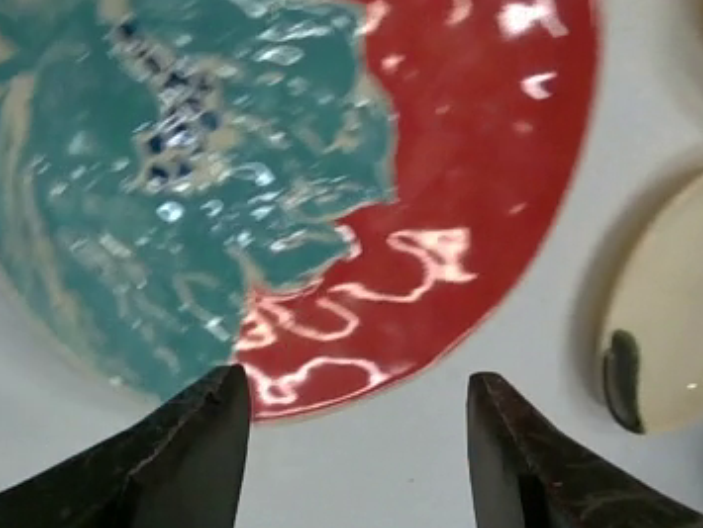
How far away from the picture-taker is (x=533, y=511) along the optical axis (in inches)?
3.16

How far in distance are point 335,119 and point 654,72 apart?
16.4 centimetres

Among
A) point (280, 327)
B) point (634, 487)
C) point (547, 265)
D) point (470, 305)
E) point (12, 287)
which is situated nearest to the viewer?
point (634, 487)

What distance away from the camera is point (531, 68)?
0.276 m

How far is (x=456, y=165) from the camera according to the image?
0.281 m

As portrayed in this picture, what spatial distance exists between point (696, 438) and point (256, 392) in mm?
330

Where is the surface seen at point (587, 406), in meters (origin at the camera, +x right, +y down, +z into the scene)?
(0.124, 0.075, 0.401)

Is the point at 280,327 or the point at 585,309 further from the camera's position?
the point at 585,309

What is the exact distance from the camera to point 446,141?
0.908 ft

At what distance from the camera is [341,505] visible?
1.095ft

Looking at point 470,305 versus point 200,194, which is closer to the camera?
point 200,194

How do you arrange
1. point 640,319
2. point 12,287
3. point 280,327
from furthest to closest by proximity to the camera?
point 640,319
point 280,327
point 12,287

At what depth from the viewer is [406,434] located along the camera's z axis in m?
0.339

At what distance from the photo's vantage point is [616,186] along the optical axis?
351 mm

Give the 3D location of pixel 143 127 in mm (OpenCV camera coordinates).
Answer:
(-58, -38, 223)

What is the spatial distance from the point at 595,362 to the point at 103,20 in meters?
0.285

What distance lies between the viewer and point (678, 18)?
33.1 cm

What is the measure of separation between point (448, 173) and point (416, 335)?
0.061 m

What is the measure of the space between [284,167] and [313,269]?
3.9 centimetres

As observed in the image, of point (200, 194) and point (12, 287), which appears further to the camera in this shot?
point (200, 194)

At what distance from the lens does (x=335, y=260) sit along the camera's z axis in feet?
0.893

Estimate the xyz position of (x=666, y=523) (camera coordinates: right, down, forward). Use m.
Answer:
(0.030, 0.025, 0.072)

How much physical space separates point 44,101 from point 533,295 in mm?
225
